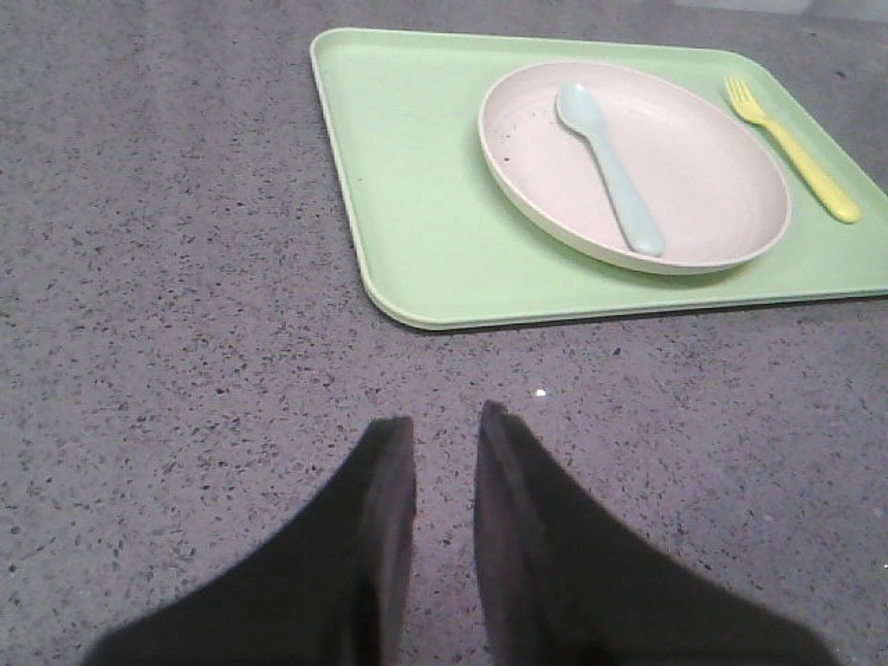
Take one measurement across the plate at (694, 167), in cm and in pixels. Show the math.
Physical span ≈ 19.2 cm
Edge pixels: (479, 116), (787, 224)
Apparent span = sqrt((787 - 479)^2 + (224 - 116)^2) = 326 px
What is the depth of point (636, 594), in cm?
6.6
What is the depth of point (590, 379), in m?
0.332
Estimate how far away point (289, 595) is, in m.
0.065
